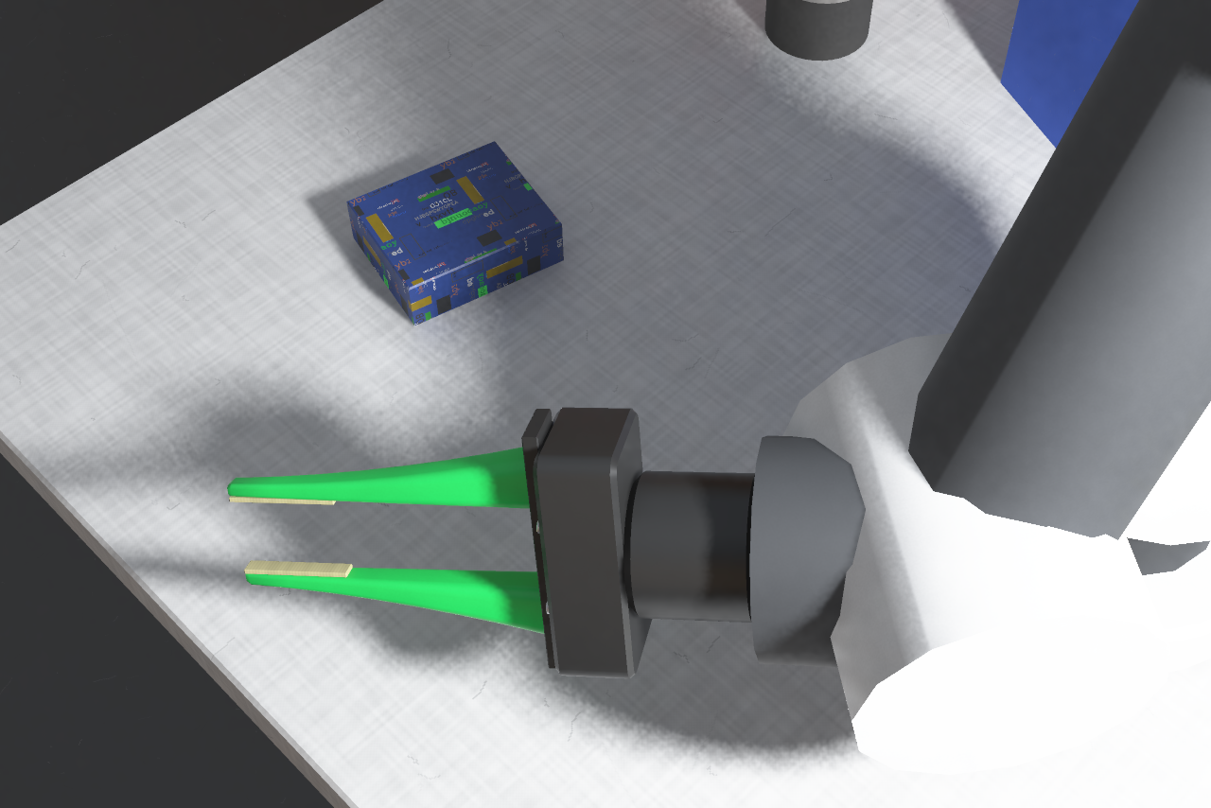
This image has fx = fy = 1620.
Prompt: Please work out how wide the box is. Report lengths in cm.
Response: 9.0 centimeters

